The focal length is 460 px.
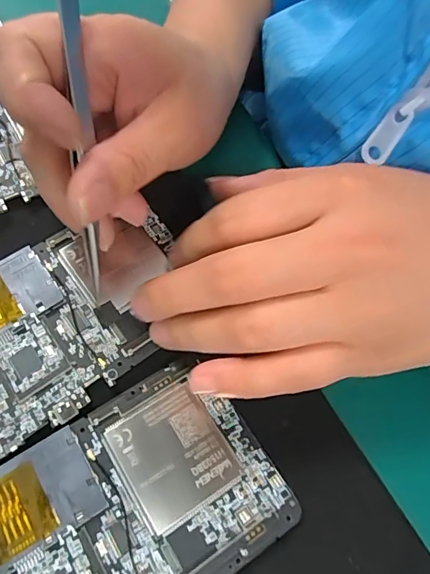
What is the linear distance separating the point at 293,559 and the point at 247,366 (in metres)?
0.07

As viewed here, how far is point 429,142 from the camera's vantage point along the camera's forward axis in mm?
190

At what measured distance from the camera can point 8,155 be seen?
0.721 ft

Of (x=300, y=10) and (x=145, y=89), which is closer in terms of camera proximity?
(x=145, y=89)

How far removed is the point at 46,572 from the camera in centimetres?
16.1

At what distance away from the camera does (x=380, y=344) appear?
0.17 metres

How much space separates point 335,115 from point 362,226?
7.2 cm

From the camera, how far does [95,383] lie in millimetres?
189

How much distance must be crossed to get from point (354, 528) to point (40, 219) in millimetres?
186

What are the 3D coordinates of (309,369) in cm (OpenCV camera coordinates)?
(2.9, 2.6, 16.9)

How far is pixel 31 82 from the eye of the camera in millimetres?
130

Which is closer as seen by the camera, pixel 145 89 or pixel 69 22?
pixel 69 22

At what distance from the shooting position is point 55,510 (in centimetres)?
16.6

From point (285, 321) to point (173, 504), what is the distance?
0.08m

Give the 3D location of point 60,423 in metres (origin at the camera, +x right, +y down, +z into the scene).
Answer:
(-0.062, 0.053, 0.179)

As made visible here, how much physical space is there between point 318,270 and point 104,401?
0.324 feet

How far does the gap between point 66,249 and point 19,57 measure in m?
0.10

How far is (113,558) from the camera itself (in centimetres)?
16.8

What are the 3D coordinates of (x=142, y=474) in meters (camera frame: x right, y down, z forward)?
(-0.030, 0.070, 0.180)

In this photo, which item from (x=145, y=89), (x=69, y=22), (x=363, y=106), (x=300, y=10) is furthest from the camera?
(x=300, y=10)

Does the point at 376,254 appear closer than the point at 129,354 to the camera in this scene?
Yes

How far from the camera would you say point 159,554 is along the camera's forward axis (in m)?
0.17

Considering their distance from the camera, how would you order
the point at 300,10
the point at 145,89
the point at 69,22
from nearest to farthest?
the point at 69,22
the point at 145,89
the point at 300,10
